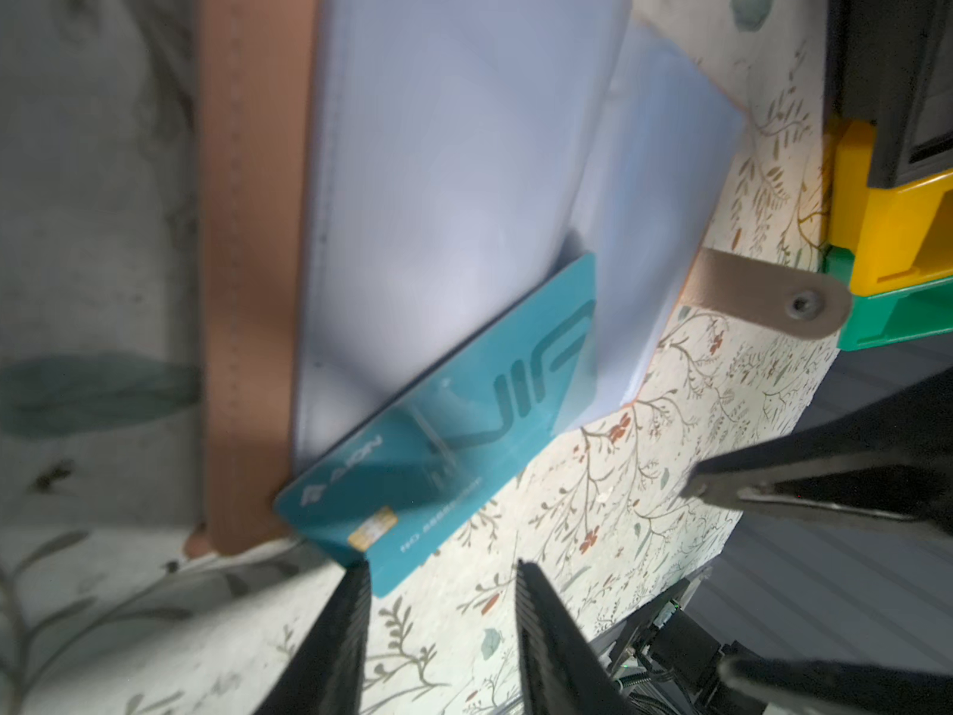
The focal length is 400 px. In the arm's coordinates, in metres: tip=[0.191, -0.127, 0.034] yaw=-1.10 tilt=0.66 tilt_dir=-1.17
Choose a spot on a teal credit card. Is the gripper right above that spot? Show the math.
Teal credit card: pixel (402, 482)
Where the gripper would land: (421, 559)
Offset right in the picture ≈ -0.003 m
Offset up in the picture ≈ 0.026 m
Picture right, in the arm's axes = (cos(yaw), sin(yaw)) = (cos(-1.10), sin(-1.10)) = (0.454, -0.891)
Picture up, in the arm's axes = (-sin(yaw), cos(yaw)) = (0.891, 0.454)
Move = offset right × picture right + offset up × picture up = -0.003 × (0.454, -0.891) + 0.026 × (0.891, 0.454) = (0.022, 0.014) m
Target = tip + move = (0.191, -0.127) + (0.022, 0.014) = (0.213, -0.113) m
Distance to move = √(0.022² + 0.014²) = 0.026 m
Lined up (within 0.02 m)? 0.026 ≥ 0.02, so no
